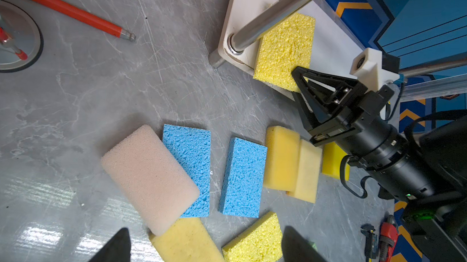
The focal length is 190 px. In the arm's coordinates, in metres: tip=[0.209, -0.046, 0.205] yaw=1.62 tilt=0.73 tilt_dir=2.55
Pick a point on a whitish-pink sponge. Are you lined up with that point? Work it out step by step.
Whitish-pink sponge: at (141, 165)
Where the gripper would land if lowered vertically: (144, 187)
Error right in the picture ≈ -0.005 m
Error up in the picture ≈ 0.025 m
Picture right, in the arm's axes = (cos(yaw), sin(yaw)) = (cos(1.62), sin(1.62)) = (-0.049, 0.999)
Picture up, in the arm's axes = (-sin(yaw), cos(yaw)) = (-0.999, -0.049)
Move = error right × picture right + error up × picture up = -0.005 × (-0.049, 0.999) + 0.025 × (-0.999, -0.049) = (-0.025, -0.006) m
Target = tip + move = (0.209, -0.046) + (-0.025, -0.006) = (0.184, -0.052) m
Distance to move = √((-0.025)² + (-0.006)²) = 0.026 m
Lined up (within 0.02 m)? 0.026 ≥ 0.02, so no
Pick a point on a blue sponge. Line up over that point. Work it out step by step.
Blue sponge: at (246, 155)
Where the gripper would land if lowered vertically: (144, 187)
Error right in the picture ≈ 0.179 m
Error up in the picture ≈ 0.031 m
Picture right, in the arm's axes = (cos(yaw), sin(yaw)) = (cos(1.62), sin(1.62)) = (-0.049, 0.999)
Picture up, in the arm's axes = (-sin(yaw), cos(yaw)) = (-0.999, -0.049)
Move = error right × picture right + error up × picture up = 0.179 × (-0.049, 0.999) + 0.031 × (-0.999, -0.049) = (-0.040, 0.177) m
Target = tip + move = (0.209, -0.046) + (-0.040, 0.177) = (0.169, 0.131) m
Distance to move = √((-0.040)² + 0.177²) = 0.181 m
Already lined up (within 0.02 m)? 0.181 ≥ 0.02, so no
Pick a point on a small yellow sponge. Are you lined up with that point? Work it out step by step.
Small yellow sponge: at (252, 252)
Where the gripper would land if lowered vertically: (144, 187)
Error right in the picture ≈ 0.188 m
Error up in the picture ≈ -0.124 m
Picture right, in the arm's axes = (cos(yaw), sin(yaw)) = (cos(1.62), sin(1.62)) = (-0.049, 0.999)
Picture up, in the arm's axes = (-sin(yaw), cos(yaw)) = (-0.999, -0.049)
Move = error right × picture right + error up × picture up = 0.188 × (-0.049, 0.999) + (-0.124) × (-0.999, -0.049) = (0.115, 0.194) m
Target = tip + move = (0.209, -0.046) + (0.115, 0.194) = (0.324, 0.148) m
Distance to move = √(0.115² + 0.194²) = 0.226 m
Lined up (within 0.02 m)? 0.226 ≥ 0.02, so no
